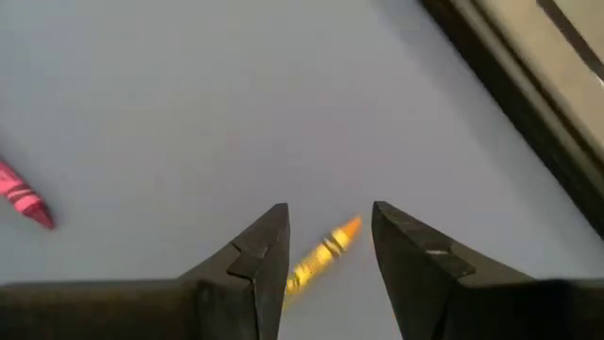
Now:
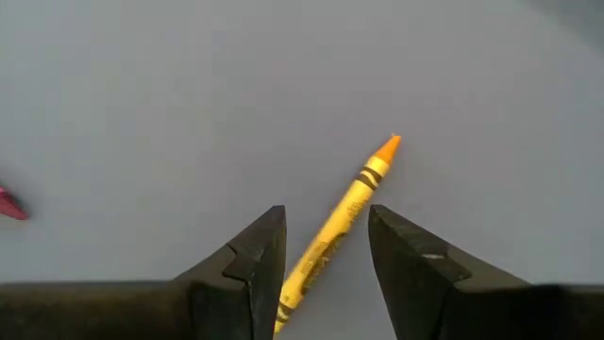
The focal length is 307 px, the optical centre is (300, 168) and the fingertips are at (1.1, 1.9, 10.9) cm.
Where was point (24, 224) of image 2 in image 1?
[52, 231]
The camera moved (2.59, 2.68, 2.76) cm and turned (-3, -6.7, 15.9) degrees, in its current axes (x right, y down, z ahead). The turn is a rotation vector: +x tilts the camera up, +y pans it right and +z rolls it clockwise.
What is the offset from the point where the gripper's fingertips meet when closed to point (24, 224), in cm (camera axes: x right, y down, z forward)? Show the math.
In image 1: (52, 231)
Lens distortion: small
With the camera's turn undone = (52, 231) rotated by (3, 6.7, -15.9) degrees = (130, 265)
Parallax in x = 130 - 24 = 106 px
Pixels from centre = 130 - 300 = -170 px
Depth = (focal length * move right - pixels from centre * move ahead) / parallax = (307 * 2.59 - (-170) * 2.76) / 106 = (795.13 - (-469.2)) / 106 = 1264.33 / 106 = 11.9 cm
Right of the camera = (x - centre x) * depth / focal length = (24 - 300) * 11.9 / 307 = -10.7 cm
Down from the camera = (y - centre y) * depth / focal length = (224 - 168) * 11.9 / 307 = 2.2 cm
Offset = (right, down, depth) - fingertips = (-10.7, 2.2, 11.9) - (1.1, 1.9, 10.9) = (-11.8, 0.3, 1.0) cm
Would closing now pinch that exact spot? no
